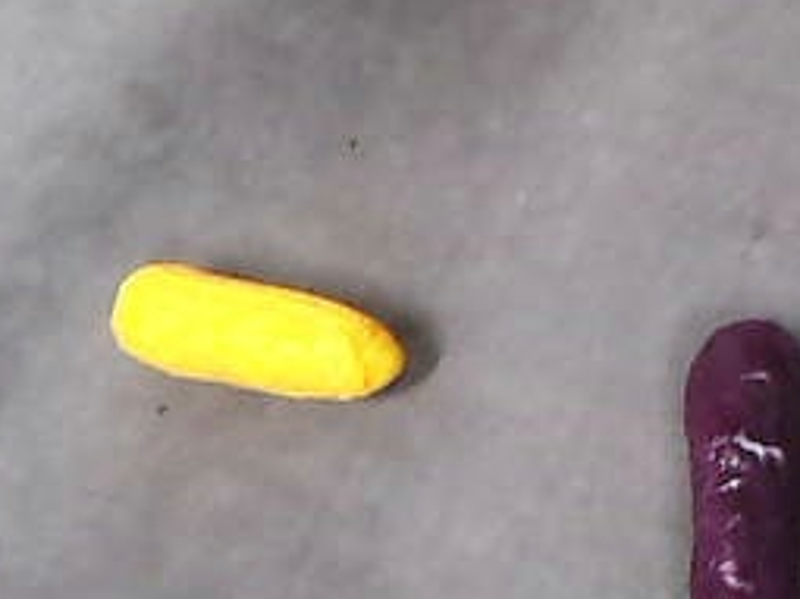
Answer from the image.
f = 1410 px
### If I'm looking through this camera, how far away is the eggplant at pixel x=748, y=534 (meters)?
0.431 meters.

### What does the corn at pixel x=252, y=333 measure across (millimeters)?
42 millimeters.

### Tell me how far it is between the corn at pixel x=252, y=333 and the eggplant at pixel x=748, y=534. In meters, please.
0.207 meters.

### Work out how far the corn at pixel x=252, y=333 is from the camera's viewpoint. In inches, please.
21.2 inches.

